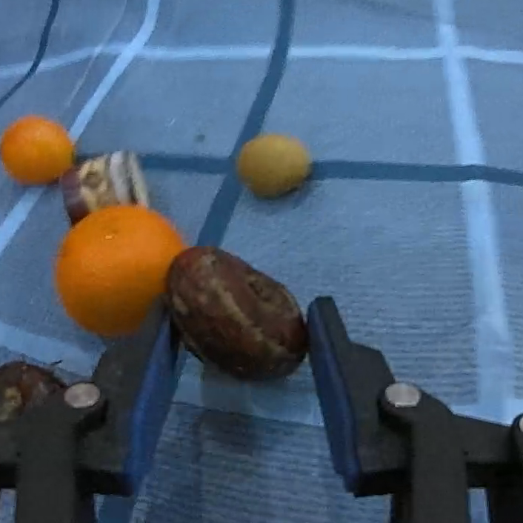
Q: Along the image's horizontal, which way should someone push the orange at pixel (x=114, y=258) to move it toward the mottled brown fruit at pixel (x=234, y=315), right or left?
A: right
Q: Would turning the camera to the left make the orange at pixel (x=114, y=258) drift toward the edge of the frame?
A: no
